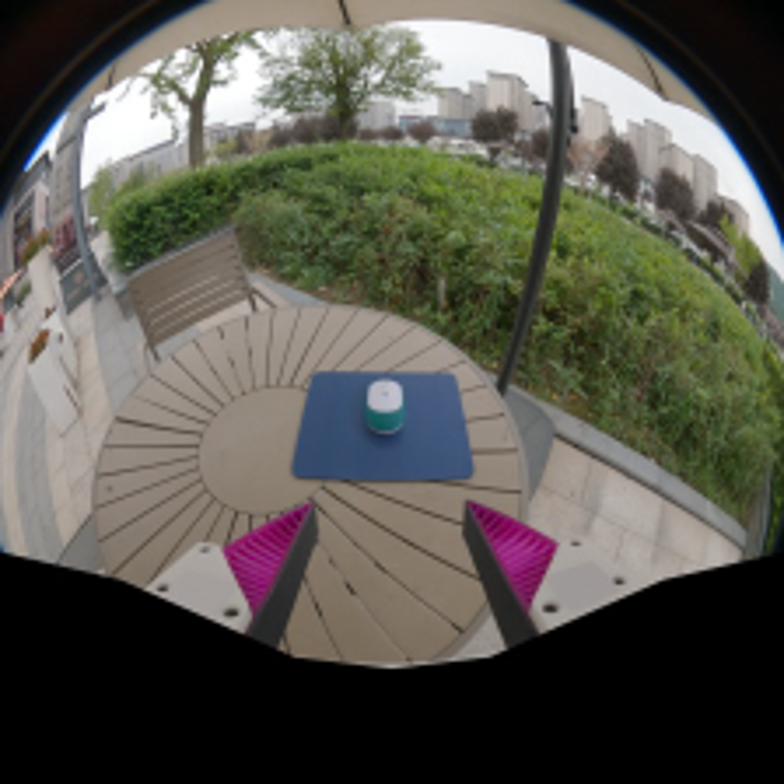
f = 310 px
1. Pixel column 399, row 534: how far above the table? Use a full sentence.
Pixel column 399, row 534 is 0.0 centimeters above the table.
